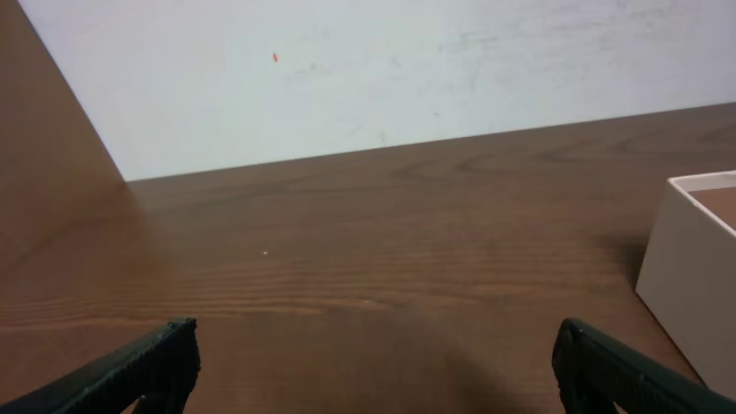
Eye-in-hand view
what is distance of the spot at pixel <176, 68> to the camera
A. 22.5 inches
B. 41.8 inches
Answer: A
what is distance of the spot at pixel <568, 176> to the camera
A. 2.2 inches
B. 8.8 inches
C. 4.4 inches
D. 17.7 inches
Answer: D
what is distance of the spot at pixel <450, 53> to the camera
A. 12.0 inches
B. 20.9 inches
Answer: B
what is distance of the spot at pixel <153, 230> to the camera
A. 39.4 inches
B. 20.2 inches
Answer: B
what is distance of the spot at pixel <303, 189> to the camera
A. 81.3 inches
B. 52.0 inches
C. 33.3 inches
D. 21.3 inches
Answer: D
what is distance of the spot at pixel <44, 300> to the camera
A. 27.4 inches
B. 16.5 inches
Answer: B
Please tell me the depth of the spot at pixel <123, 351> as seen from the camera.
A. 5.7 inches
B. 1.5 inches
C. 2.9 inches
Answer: C
